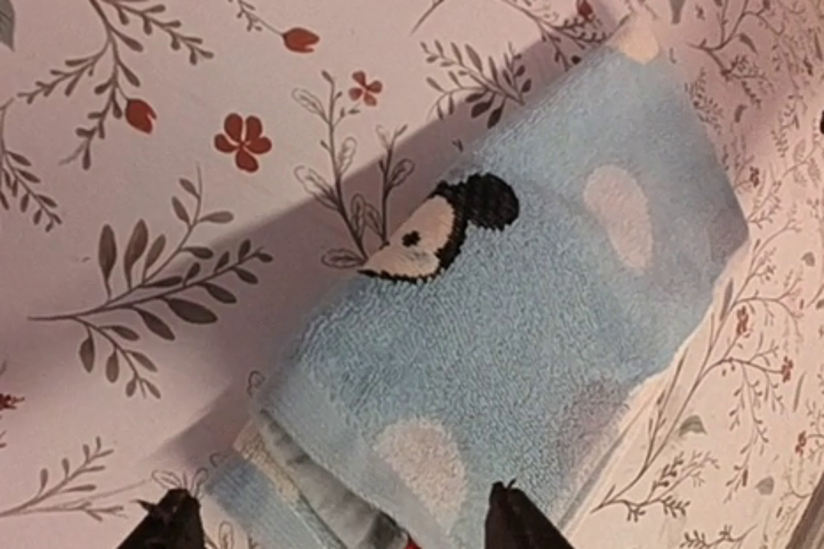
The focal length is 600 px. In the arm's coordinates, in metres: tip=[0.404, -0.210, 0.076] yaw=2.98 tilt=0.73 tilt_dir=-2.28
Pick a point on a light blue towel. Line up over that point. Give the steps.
Light blue towel: pixel (547, 283)
Going straight down, the gripper lands at: (253, 451)
Gap right in the image: about 0.091 m
Gap up in the image: about 0.043 m
Image right, in the arm's axes = (cos(yaw), sin(yaw)) = (cos(2.98), sin(2.98)) = (-0.987, 0.161)
Image up, in the arm's axes = (-sin(yaw), cos(yaw)) = (-0.161, -0.987)
Move = gap right * image right + gap up * image up = 0.091 * (-0.987, 0.161) + 0.043 * (-0.161, -0.987) = (-0.097, -0.028) m
New position = tip + move = (0.404, -0.210) + (-0.097, -0.028) = (0.307, -0.238) m
Length of the move = sqrt((-0.097)^2 + (-0.028)^2) = 0.101 m
Already lined up (within 0.02 m)? 0.101 >= 0.02, so no
